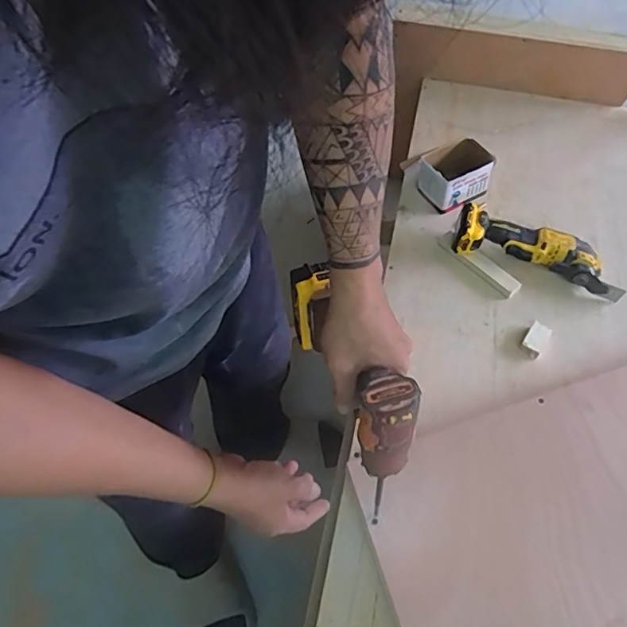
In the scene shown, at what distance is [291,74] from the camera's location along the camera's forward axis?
0.411 metres

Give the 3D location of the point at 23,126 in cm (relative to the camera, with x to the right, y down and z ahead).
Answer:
(-11.0, -7.3, 21.3)

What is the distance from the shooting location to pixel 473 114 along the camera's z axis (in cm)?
115.9

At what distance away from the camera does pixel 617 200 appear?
3.280ft

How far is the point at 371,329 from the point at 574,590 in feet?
1.325

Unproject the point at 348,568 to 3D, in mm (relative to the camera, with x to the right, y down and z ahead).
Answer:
(49, 314, 655)

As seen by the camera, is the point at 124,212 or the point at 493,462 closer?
the point at 124,212

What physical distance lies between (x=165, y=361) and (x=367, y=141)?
0.310 metres

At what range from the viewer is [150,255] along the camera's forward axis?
0.322 meters

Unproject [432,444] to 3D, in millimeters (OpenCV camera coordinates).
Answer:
(169, 179, 707)

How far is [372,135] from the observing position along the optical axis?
1.386 feet

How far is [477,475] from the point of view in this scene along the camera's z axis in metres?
0.677

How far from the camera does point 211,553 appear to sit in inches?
41.57

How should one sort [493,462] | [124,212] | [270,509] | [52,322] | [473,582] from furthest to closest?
1. [493,462]
2. [473,582]
3. [270,509]
4. [52,322]
5. [124,212]

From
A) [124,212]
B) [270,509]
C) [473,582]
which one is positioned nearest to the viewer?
[124,212]

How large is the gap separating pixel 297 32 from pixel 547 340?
0.636m

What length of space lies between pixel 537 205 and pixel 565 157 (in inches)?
7.05

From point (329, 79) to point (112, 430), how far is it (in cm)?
32.8

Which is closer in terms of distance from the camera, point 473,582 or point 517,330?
point 473,582

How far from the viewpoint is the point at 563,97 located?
4.043ft

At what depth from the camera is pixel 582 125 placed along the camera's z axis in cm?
113.8

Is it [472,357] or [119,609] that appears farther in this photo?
[119,609]

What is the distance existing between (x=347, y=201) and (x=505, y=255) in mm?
568
